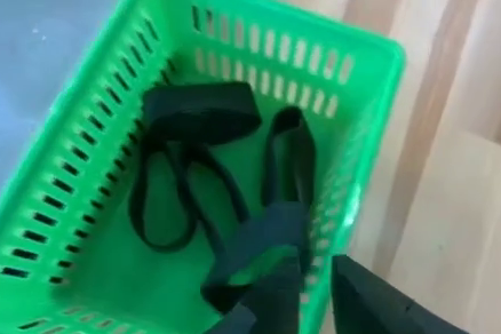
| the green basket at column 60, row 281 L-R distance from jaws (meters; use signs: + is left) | +0.11 |
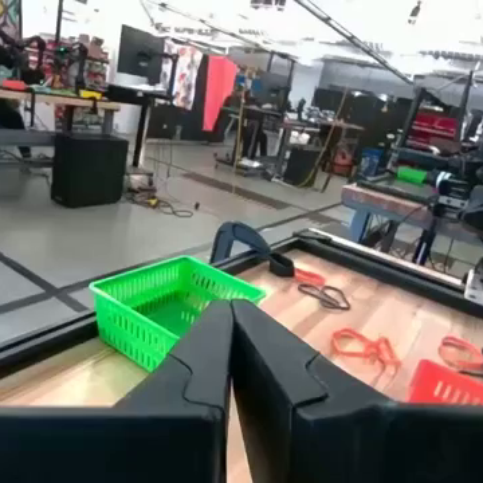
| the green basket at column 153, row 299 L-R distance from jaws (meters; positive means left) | +0.05 |
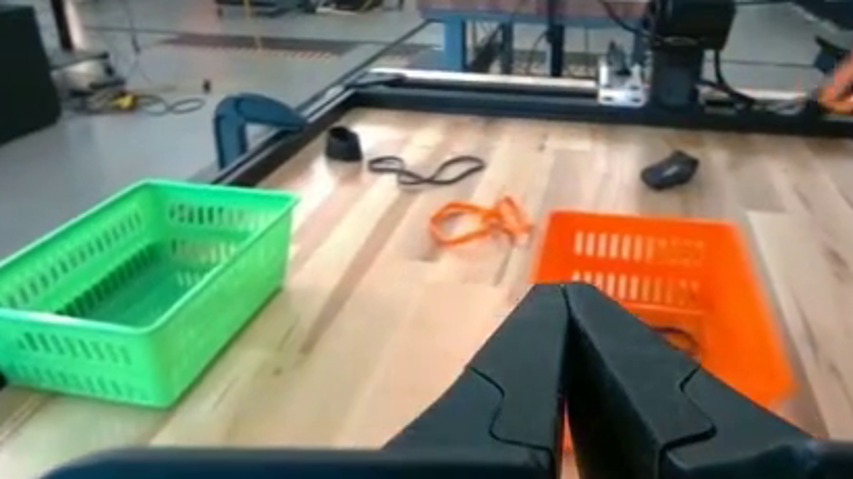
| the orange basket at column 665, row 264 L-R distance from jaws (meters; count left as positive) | -0.08 |
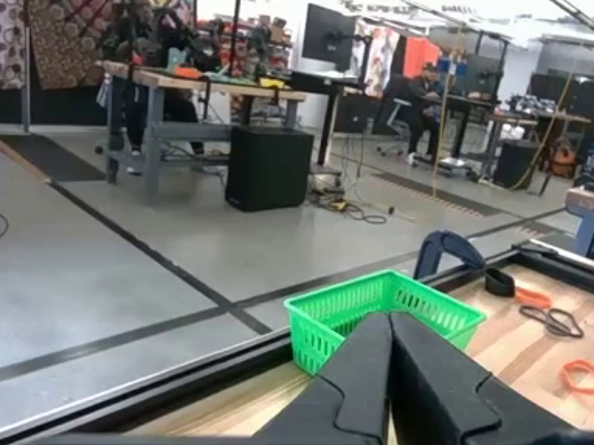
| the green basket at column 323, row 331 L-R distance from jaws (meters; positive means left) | +0.03 |
